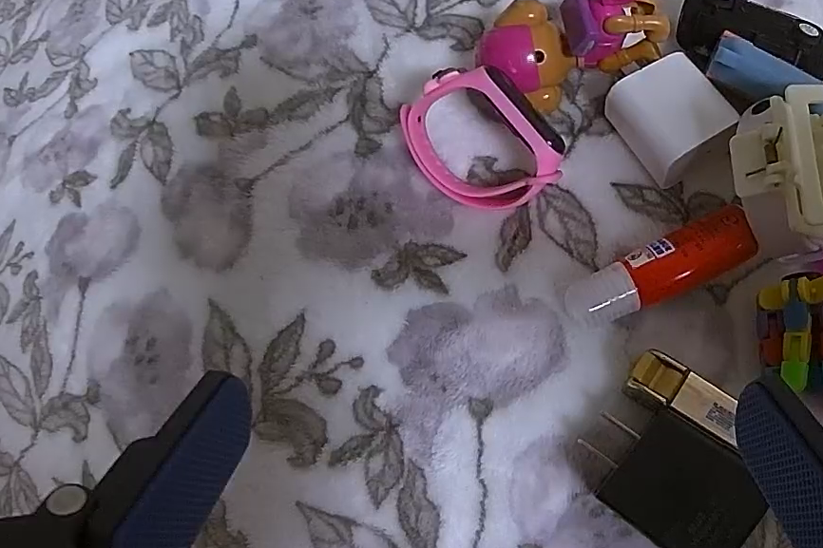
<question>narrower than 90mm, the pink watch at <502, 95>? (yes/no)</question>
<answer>yes</answer>
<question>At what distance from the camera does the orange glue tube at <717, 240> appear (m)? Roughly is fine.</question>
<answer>0.20m</answer>
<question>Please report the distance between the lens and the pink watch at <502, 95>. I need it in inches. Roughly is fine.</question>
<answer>9in</answer>
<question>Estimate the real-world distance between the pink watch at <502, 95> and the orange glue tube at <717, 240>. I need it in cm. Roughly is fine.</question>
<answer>10cm</answer>
